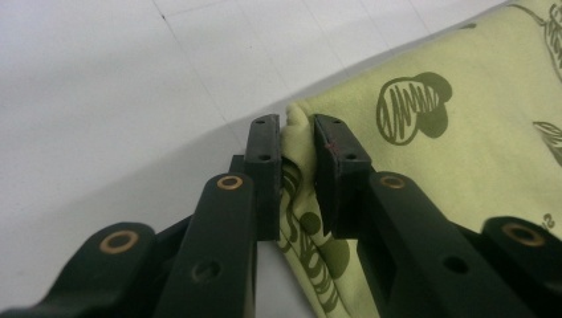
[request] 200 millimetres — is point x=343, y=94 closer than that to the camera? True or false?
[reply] True.
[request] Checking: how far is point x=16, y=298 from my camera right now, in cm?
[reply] About 7.7 centimetres.
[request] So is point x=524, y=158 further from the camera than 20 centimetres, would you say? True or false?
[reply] False.
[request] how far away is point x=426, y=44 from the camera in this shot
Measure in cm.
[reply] About 13.2 centimetres.
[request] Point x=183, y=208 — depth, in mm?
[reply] About 96 millimetres.
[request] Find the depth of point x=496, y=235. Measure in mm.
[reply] About 62 millimetres.
